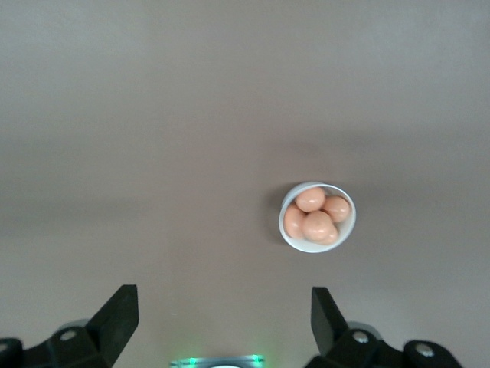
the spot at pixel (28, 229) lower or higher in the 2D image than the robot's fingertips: Higher.
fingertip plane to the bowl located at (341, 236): 30cm.
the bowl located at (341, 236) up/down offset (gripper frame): Down 6cm.
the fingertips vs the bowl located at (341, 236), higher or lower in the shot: Lower.
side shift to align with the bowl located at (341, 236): Right 16cm.
